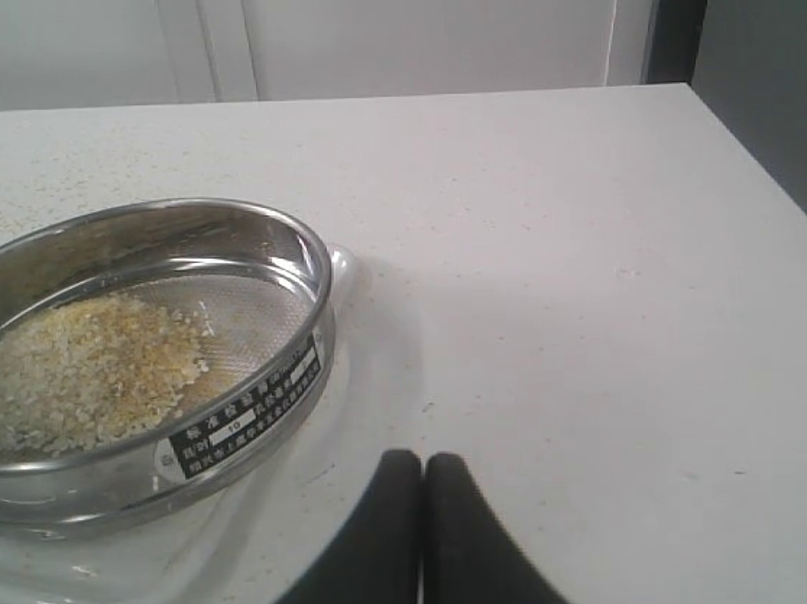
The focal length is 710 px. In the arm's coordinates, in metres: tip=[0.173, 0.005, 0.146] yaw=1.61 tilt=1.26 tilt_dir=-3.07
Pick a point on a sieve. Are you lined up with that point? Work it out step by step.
Sieve: at (243, 266)
Spot straight below the gripper: below the image
Gap right in the image: about -0.117 m
Gap up in the image: about 0.284 m
Image right, in the arm's axes = (cos(yaw), sin(yaw)) = (cos(1.61), sin(1.61)) = (-0.039, 0.999)
Image up, in the arm's axes = (-sin(yaw), cos(yaw)) = (-0.999, -0.039)
Move = gap right * image right + gap up * image up = -0.117 * (-0.039, 0.999) + 0.284 * (-0.999, -0.039) = (-0.279, -0.128) m
Goal = tip + move = (0.173, 0.005) + (-0.279, -0.128) = (-0.106, -0.123) m
Distance to move = sqrt((-0.279)^2 + (-0.128)^2) = 0.307 m
Lined up (within 0.02 m)? 0.307 >= 0.02, so no
